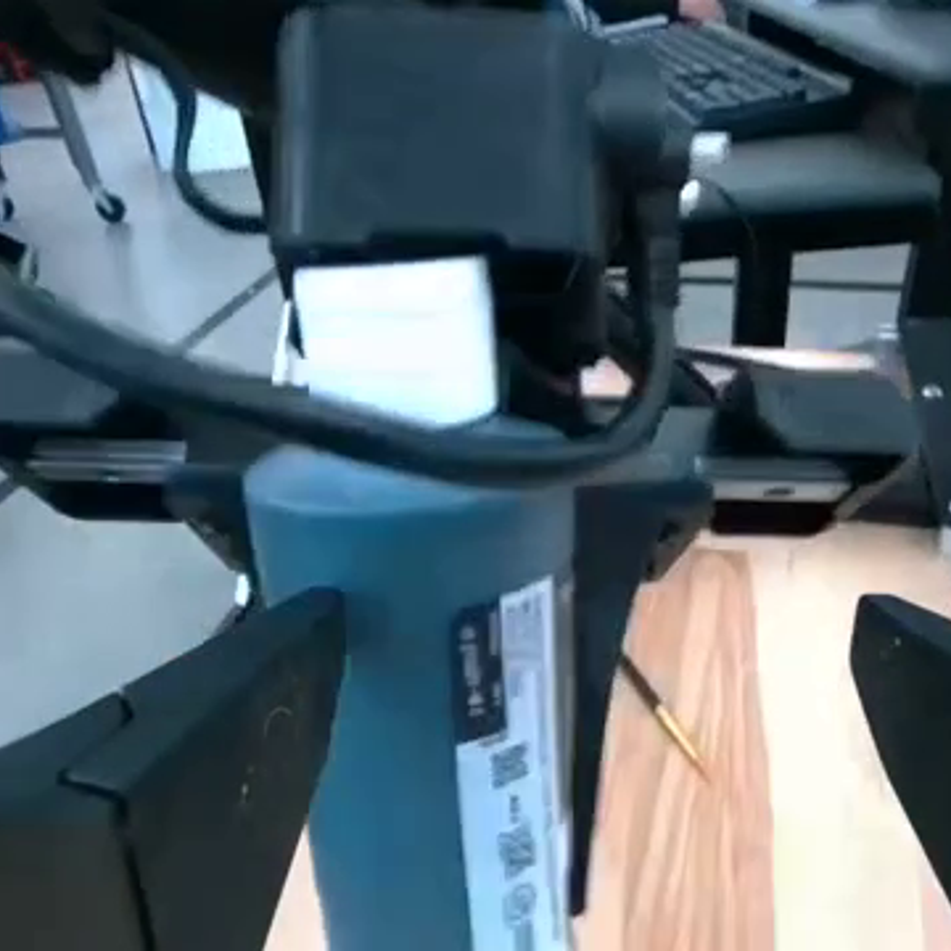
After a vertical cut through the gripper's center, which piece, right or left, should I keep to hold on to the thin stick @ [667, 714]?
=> right
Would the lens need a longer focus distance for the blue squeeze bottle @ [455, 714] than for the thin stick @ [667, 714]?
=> no
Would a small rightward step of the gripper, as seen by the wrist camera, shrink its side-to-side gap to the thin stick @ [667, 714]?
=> yes
